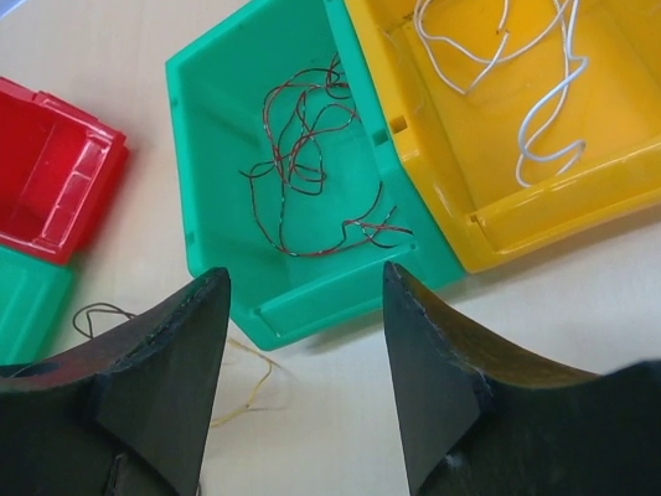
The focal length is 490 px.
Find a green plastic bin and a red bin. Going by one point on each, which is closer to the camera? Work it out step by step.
Green plastic bin: at (290, 30), depth ≈ 28.7 cm
Red bin: at (29, 171), depth ≈ 51.0 cm
Comparison: 28.7 < 51.0
Answer: green plastic bin
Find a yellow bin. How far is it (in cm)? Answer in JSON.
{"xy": [640, 107], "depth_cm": 22.2}
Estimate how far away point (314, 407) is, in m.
0.276
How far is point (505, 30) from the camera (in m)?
0.268
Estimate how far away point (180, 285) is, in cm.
35.8
